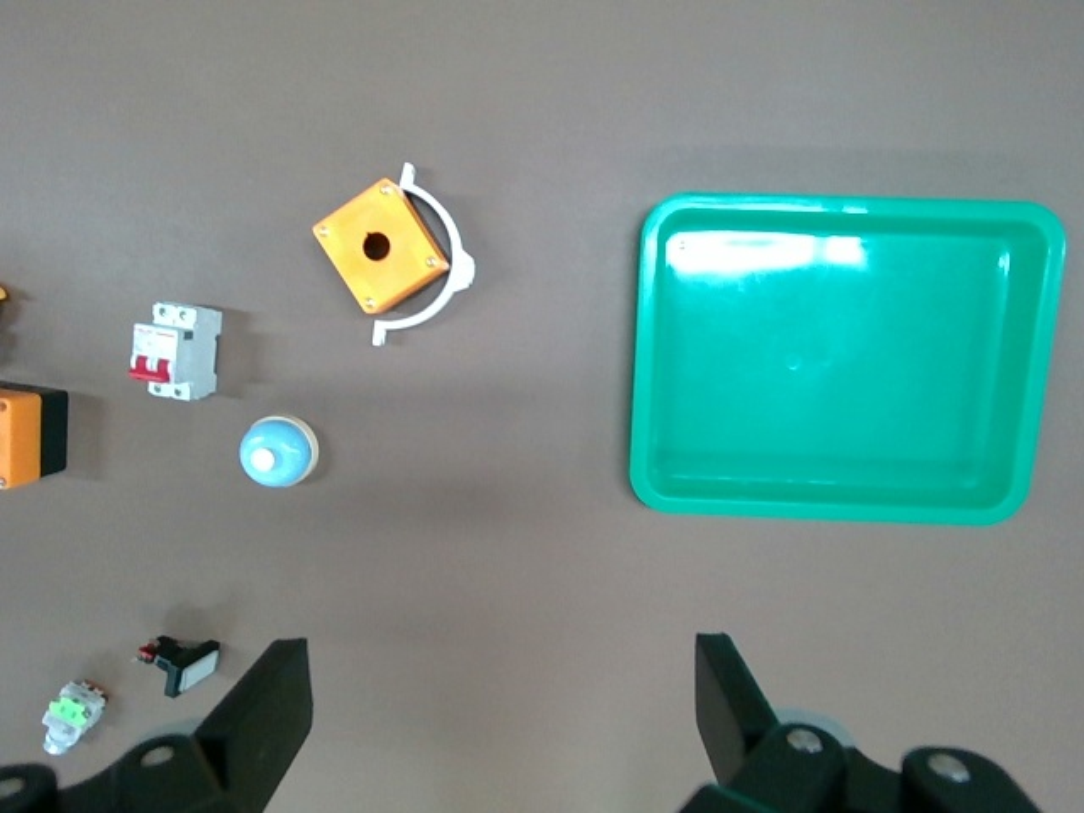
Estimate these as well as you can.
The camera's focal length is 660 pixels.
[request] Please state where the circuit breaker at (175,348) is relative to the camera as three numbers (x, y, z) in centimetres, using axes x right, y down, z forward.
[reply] (-30.0, -4.9, 52.6)
